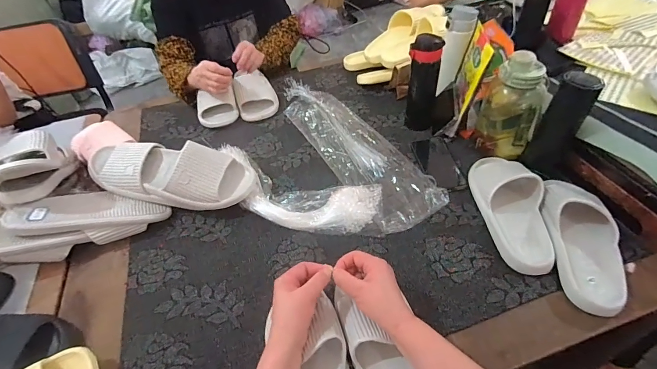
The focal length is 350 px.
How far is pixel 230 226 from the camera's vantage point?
2.226 feet

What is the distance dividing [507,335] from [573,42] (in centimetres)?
76.9

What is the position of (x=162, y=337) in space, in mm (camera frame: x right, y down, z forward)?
(-258, 238, 541)

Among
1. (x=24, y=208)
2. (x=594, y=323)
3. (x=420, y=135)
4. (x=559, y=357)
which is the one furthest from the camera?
(x=559, y=357)

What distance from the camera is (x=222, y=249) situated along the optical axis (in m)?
0.643

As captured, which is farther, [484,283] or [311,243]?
[311,243]

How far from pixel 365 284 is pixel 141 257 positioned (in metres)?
0.442

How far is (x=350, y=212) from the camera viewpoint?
618 mm

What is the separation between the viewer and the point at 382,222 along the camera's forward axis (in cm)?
65.0

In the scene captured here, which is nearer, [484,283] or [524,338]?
[524,338]

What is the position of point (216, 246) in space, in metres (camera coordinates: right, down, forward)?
(-0.209, 0.116, 0.648)

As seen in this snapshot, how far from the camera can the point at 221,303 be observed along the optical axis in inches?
22.37

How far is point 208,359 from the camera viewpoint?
0.507 metres

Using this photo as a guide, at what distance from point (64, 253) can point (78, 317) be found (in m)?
0.135

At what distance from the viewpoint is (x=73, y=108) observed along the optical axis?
2116mm

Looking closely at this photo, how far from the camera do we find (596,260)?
55.2 centimetres

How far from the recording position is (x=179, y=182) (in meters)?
0.648

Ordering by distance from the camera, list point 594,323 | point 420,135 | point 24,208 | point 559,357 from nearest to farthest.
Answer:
point 594,323 → point 24,208 → point 420,135 → point 559,357

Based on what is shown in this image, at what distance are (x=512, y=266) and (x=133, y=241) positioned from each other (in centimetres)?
68.8

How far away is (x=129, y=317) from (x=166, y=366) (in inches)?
4.59

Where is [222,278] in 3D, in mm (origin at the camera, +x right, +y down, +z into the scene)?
(-185, 162, 603)

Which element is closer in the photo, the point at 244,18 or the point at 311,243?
the point at 311,243

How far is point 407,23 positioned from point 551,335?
85.1 centimetres
